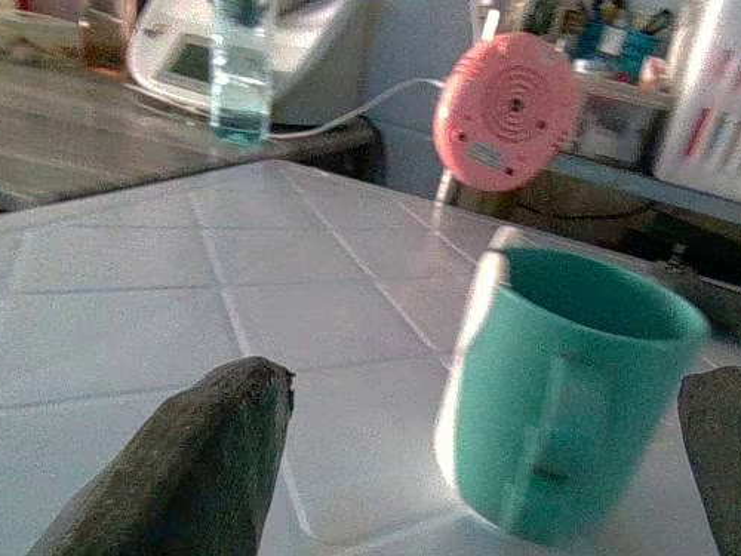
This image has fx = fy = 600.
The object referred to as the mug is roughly 111 mm long.
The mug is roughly 72 mm across.
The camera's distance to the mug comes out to 176 mm.
